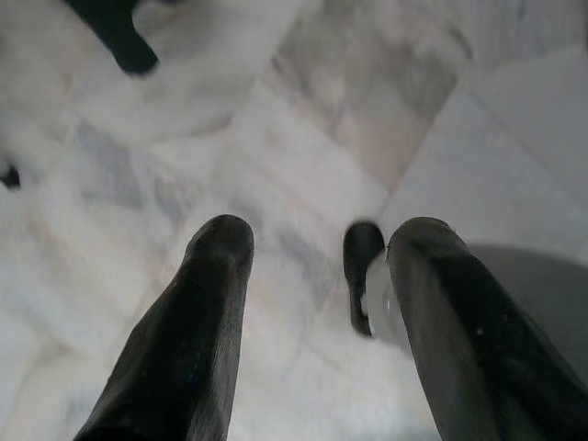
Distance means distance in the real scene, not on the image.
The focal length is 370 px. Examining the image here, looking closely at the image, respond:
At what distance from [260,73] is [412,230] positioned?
592mm

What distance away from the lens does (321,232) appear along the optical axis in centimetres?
61.6

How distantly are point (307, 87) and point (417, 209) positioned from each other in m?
0.275

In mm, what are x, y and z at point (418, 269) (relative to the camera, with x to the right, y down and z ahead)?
(29, 10, 83)

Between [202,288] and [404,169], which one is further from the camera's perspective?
[404,169]

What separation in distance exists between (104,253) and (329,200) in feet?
1.298

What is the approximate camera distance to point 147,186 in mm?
628

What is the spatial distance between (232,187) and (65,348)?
1.320 feet

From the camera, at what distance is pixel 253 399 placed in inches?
24.36

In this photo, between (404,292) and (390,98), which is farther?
(390,98)

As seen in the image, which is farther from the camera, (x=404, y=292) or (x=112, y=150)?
(x=112, y=150)

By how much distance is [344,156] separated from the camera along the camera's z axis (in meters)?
0.617

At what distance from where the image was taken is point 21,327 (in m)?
0.637

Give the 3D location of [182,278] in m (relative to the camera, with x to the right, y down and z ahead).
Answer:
(-0.020, 0.011, 0.070)

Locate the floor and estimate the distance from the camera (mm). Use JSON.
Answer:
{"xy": [303, 128], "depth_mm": 619}

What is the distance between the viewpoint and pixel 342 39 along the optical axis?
2.038 ft

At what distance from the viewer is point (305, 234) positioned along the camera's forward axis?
617mm

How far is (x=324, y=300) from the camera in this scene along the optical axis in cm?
61.4
